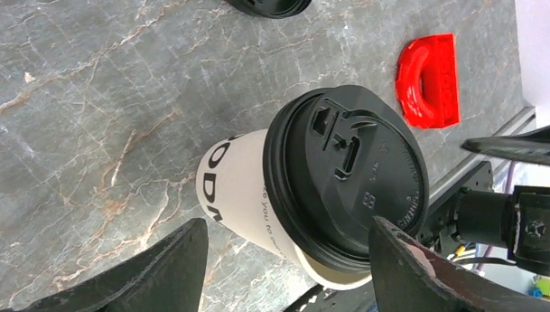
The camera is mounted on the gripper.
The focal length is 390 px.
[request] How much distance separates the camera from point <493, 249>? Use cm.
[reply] 53.0
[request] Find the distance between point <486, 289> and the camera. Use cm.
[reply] 7.8
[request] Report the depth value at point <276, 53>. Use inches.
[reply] 11.6
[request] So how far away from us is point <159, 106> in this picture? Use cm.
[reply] 24.0
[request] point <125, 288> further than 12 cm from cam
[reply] No
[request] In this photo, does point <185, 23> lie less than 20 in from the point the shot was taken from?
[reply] Yes
